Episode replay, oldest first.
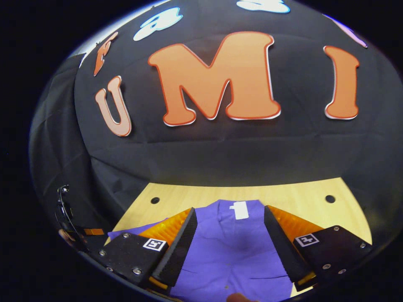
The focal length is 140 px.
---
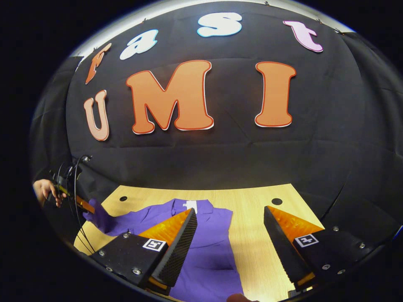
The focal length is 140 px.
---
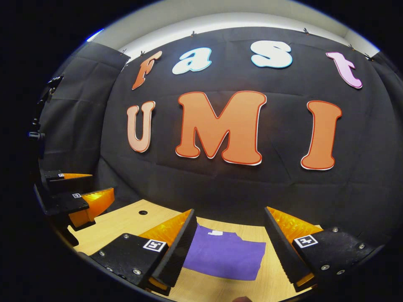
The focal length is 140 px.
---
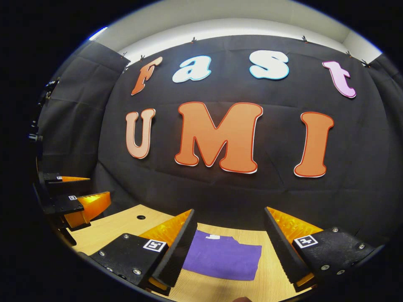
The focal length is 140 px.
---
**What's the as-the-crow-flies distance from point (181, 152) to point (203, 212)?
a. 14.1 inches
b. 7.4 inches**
a. 14.1 inches

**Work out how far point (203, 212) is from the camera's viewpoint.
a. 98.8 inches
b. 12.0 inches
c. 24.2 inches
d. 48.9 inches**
c. 24.2 inches

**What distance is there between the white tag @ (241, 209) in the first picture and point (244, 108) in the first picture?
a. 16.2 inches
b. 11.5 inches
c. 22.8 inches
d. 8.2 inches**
a. 16.2 inches

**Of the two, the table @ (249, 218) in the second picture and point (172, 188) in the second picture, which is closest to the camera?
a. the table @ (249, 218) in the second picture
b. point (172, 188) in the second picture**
a. the table @ (249, 218) in the second picture

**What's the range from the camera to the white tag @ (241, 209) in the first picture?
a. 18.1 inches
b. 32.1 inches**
a. 18.1 inches

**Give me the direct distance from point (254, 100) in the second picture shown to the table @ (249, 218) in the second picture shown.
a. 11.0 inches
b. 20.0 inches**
b. 20.0 inches

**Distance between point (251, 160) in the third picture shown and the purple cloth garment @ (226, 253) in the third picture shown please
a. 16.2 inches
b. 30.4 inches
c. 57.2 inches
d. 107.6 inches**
a. 16.2 inches

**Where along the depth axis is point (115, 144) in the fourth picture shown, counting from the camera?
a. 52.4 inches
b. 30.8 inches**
b. 30.8 inches

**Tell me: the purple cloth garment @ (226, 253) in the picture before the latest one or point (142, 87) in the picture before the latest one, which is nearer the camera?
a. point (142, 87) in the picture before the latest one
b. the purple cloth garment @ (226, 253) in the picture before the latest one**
b. the purple cloth garment @ (226, 253) in the picture before the latest one

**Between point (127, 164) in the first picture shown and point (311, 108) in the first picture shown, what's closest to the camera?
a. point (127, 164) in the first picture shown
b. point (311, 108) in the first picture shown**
b. point (311, 108) in the first picture shown

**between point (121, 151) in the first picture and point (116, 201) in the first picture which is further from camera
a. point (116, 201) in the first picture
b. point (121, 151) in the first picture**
a. point (116, 201) in the first picture

